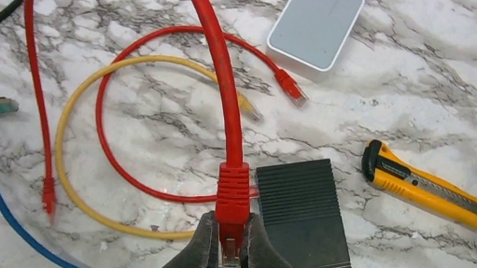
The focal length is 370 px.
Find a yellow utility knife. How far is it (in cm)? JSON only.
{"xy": [385, 170], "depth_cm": 32.7}
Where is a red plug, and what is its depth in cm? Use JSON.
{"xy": [233, 179], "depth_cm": 13.4}
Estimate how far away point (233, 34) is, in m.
0.38
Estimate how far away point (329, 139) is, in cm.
35.3
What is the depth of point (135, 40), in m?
0.37
